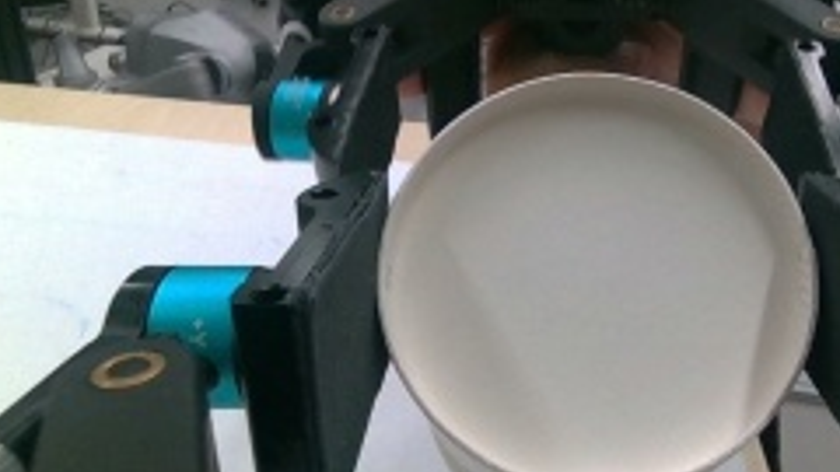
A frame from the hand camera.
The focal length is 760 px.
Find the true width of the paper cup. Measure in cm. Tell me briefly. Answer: 4.8 cm or so.
